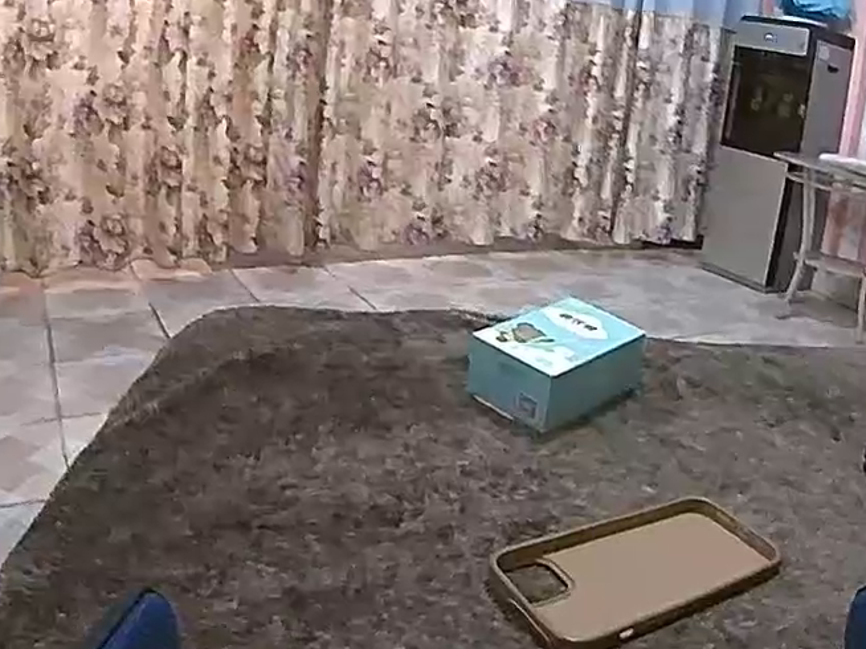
Find a teal box and give the pixel. [552, 362]
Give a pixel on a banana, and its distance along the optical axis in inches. Not in frame.
